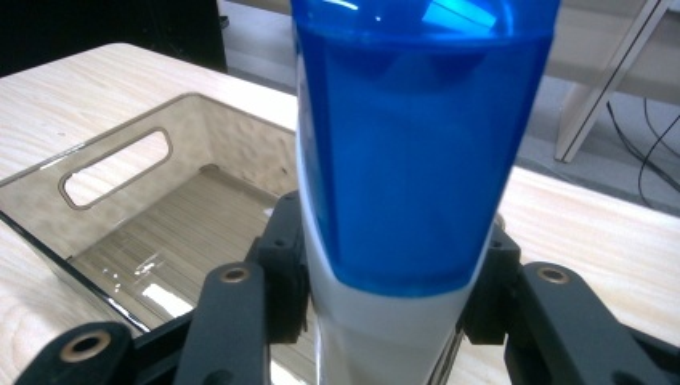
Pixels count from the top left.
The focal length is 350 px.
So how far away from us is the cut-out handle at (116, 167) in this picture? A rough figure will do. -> Relative to the camera, the cut-out handle at (116, 167) sits at a depth of 34 centimetres.
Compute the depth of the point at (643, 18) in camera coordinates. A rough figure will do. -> From the look of it, the point at (643, 18) is 113 centimetres from the camera.
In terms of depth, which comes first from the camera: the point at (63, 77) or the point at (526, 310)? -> In the depth comparison of the point at (63, 77) and the point at (526, 310), the closer one is the point at (526, 310).
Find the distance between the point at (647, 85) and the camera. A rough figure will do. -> Measured from the camera, the point at (647, 85) is 125 centimetres away.
